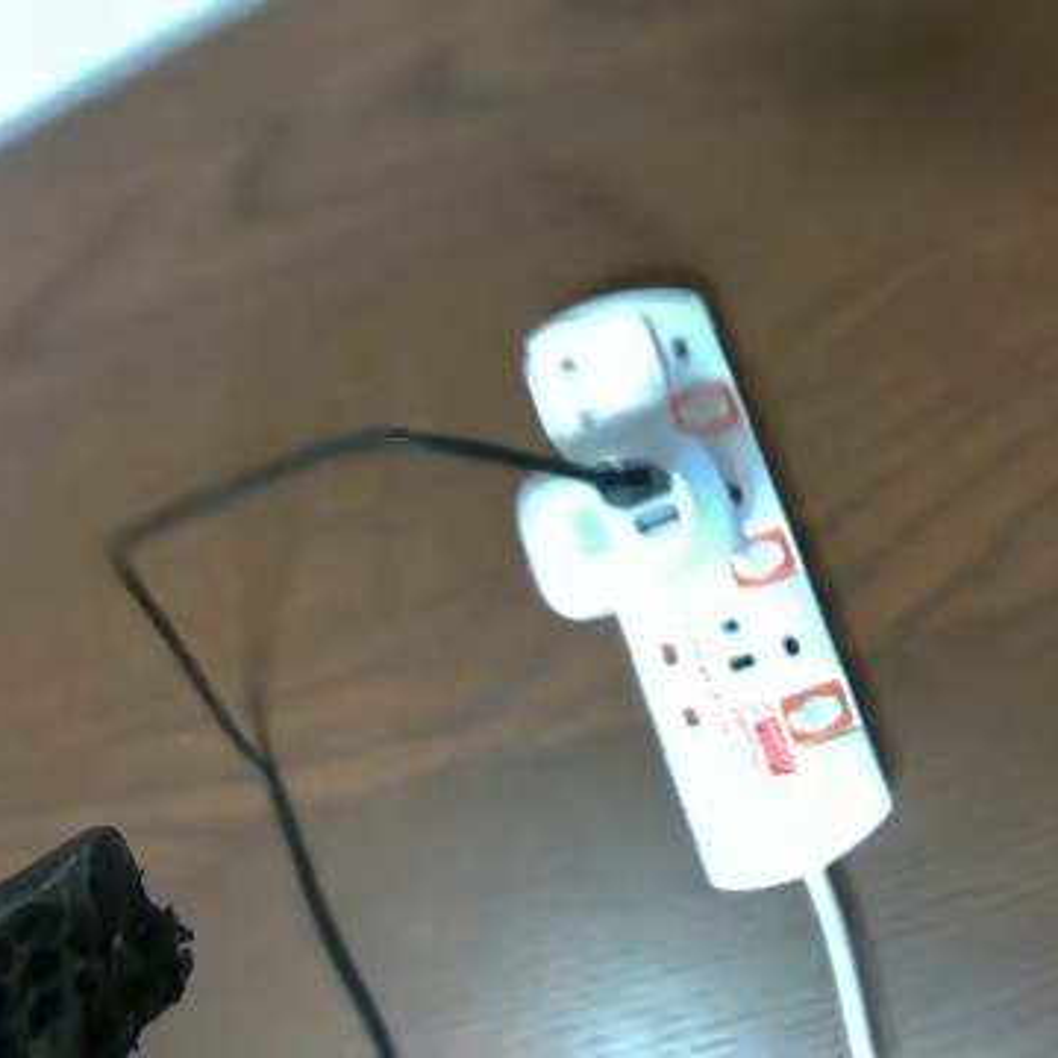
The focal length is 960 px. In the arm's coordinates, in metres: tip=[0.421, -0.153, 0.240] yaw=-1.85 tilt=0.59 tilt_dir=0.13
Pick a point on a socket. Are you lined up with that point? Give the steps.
Socket: at (721, 662)
Spot straight below the gripper: (768, 705)
Error right in the image: about -0.015 m
Error up in the image: about 0.013 m
Image right, in the arm's axes = (cos(yaw), sin(yaw)) = (cos(-1.85), sin(-1.85)) = (-0.276, -0.961)
Image up, in the arm's axes = (-sin(yaw), cos(yaw)) = (0.961, -0.276)
Move = error right * image right + error up * image up = -0.015 * (-0.276, -0.961) + 0.013 * (0.961, -0.276) = (0.017, 0.011) m
Target = tip + move = (0.421, -0.153) + (0.017, 0.011) = (0.438, -0.142) m
Length of the move = sqrt(0.017^2 + 0.011^2) = 0.02025 m
Lined up (within 0.02 m)? 0.02025 >= 0.02, so no
